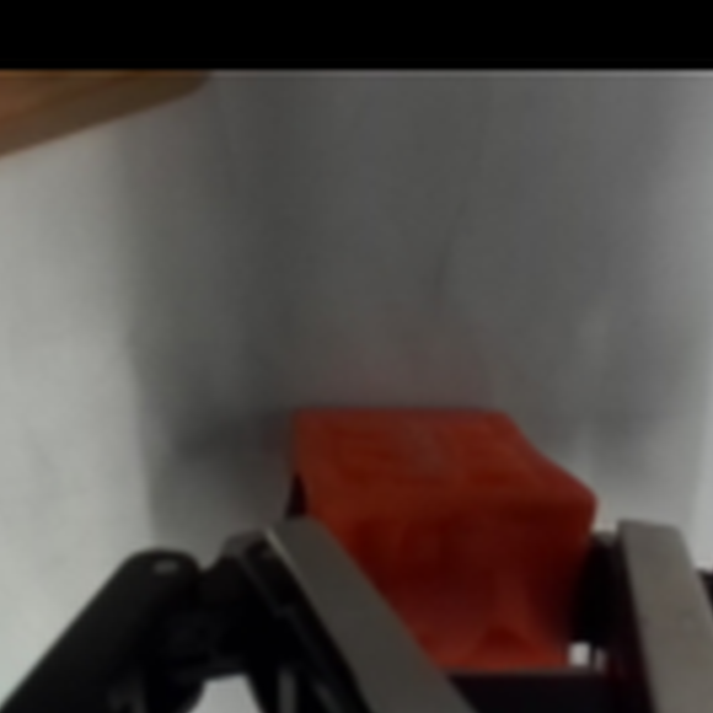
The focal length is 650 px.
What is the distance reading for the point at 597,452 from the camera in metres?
0.172

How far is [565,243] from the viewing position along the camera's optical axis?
0.161 metres

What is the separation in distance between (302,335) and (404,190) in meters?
0.040

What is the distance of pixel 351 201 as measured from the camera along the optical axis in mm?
152

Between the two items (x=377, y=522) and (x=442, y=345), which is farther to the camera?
(x=442, y=345)

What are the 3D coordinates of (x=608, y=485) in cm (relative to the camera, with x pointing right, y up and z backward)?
(6.5, -3.4, -17.4)

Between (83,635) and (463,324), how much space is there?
0.110 m

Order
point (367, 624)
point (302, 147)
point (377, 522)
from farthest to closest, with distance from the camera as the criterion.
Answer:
1. point (302, 147)
2. point (377, 522)
3. point (367, 624)

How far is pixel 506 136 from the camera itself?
0.154m

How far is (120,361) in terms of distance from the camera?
15.1cm

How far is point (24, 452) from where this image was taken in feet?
0.498

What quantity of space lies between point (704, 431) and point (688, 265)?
0.141ft

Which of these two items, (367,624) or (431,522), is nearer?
(367,624)

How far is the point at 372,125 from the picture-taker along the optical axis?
0.149m

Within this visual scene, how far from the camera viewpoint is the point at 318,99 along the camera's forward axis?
0.481ft

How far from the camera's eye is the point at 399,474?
0.404 feet

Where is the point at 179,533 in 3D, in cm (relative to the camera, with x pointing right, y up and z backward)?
(-4.6, -4.6, -16.1)

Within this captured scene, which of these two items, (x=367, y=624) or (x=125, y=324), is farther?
(x=125, y=324)

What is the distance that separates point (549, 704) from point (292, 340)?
97 mm

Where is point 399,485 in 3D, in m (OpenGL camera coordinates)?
(0.008, -0.024, -0.119)

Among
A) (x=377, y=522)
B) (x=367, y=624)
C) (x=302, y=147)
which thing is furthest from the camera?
(x=302, y=147)

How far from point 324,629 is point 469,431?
74mm

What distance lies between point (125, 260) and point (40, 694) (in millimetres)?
99
